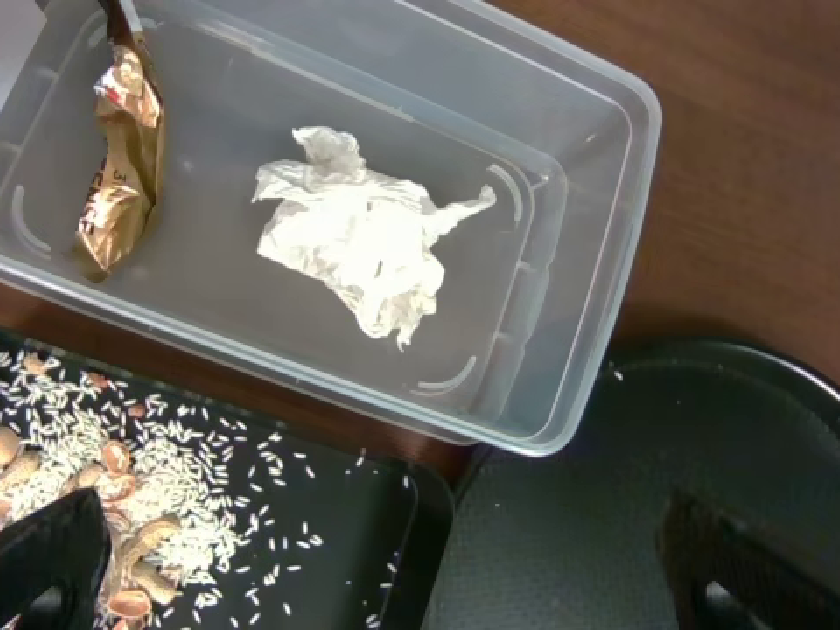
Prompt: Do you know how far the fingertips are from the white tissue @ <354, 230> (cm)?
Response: 21.7 cm

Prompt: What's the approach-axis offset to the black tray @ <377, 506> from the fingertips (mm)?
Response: 175 mm

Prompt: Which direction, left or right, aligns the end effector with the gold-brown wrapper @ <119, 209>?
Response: left

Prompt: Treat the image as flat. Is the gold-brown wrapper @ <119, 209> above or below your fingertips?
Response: above

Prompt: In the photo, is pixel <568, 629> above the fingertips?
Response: no

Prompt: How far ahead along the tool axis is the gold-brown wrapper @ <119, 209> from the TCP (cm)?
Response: 21.3 cm

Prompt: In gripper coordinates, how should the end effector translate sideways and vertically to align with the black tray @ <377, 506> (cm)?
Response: 0.6 cm to the left, 17.0 cm down

